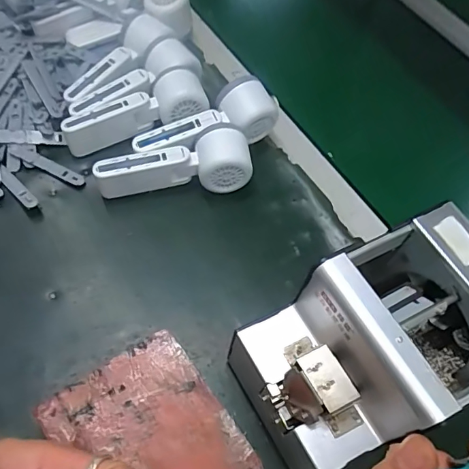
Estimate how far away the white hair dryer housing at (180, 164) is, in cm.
48.3
